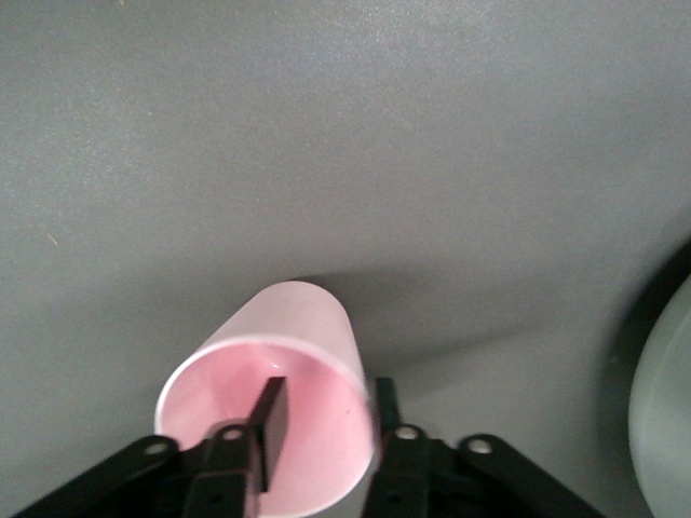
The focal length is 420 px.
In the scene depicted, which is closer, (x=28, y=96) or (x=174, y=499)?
(x=174, y=499)

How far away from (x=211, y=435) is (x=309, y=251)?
10.4 centimetres

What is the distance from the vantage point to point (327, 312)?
17.0cm

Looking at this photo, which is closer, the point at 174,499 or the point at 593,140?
the point at 174,499

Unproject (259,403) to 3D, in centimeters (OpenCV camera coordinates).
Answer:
(-3.0, 4.8, 14.1)

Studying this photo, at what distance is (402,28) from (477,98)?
4.6 cm

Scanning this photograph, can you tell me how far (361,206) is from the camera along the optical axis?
0.661ft

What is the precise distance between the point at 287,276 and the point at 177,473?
0.366 feet

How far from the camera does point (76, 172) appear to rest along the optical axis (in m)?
0.193

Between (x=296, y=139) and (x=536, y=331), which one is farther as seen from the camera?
(x=536, y=331)

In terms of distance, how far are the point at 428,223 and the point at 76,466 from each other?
0.232 metres

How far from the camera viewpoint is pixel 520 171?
7.88 inches

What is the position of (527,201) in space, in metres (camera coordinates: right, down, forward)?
(0.088, -0.029, 0.204)

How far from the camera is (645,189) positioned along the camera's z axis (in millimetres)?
204

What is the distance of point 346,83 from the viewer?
18.8cm

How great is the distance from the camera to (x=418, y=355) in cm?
22.1

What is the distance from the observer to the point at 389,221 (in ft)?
0.668

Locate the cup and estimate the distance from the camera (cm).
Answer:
(321, 413), 18.0 cm
